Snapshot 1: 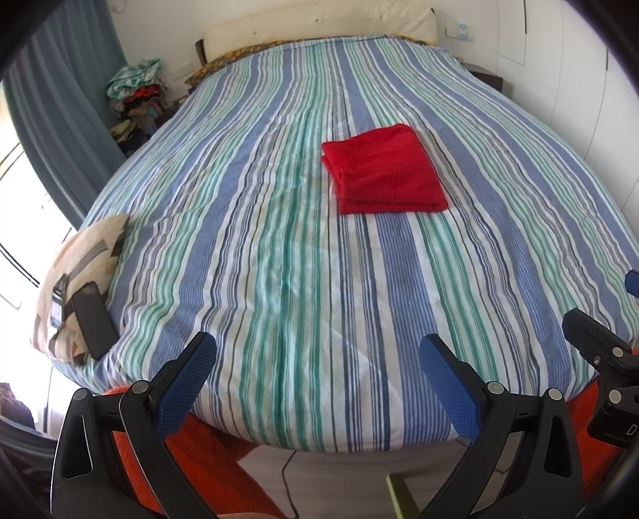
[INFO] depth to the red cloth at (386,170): 36.6 centimetres
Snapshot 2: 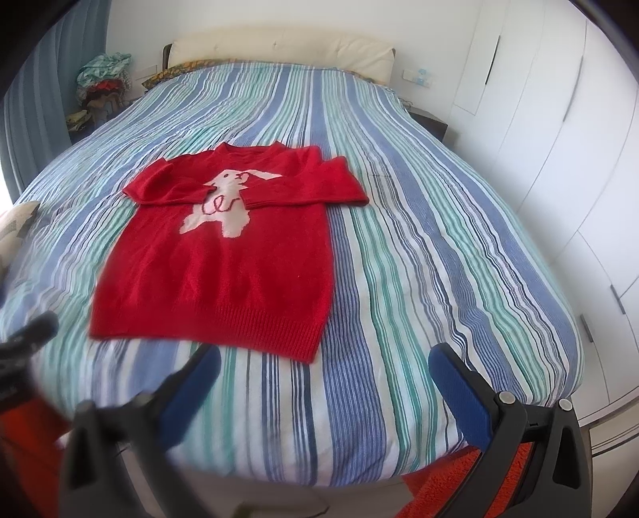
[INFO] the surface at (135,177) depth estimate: 42.9 centimetres
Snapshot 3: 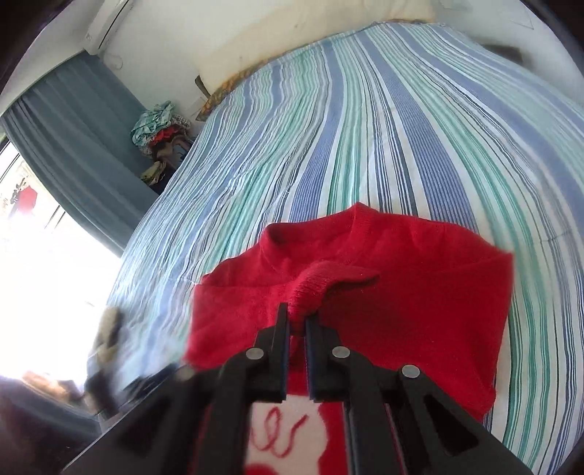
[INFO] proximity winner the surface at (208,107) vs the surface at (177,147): The surface at (208,107)
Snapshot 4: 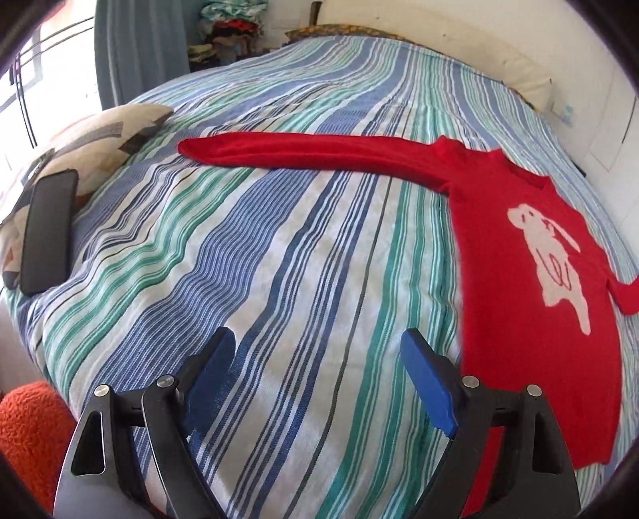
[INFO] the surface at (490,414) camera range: 5.1 centimetres
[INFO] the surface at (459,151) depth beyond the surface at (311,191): 7.4 centimetres
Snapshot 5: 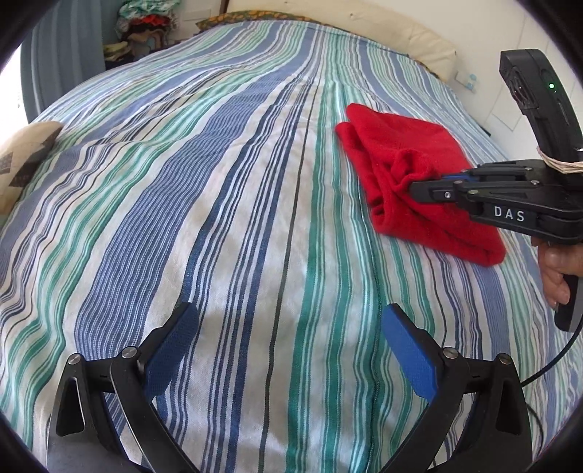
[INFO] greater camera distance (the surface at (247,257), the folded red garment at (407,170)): The folded red garment at (407,170)
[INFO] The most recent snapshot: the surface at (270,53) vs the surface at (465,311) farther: The surface at (270,53)
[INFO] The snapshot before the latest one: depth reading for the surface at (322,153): 24.5 centimetres
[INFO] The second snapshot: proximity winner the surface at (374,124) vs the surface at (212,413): The surface at (212,413)
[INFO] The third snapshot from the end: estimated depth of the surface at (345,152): 37.9 centimetres
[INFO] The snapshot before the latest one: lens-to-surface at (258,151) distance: 25.0 centimetres
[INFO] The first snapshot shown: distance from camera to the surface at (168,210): 47.5 centimetres
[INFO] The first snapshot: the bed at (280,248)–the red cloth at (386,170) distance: 21.0 centimetres
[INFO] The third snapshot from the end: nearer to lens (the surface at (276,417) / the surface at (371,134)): The surface at (276,417)
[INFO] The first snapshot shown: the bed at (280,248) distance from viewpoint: 35.1 centimetres
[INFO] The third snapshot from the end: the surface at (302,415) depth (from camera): 18.2 centimetres
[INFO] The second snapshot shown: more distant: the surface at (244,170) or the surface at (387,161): The surface at (387,161)
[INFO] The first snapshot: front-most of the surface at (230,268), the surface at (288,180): The surface at (230,268)
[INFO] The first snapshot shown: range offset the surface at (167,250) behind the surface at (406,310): 12.7 centimetres
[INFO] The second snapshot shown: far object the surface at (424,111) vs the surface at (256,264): The surface at (424,111)
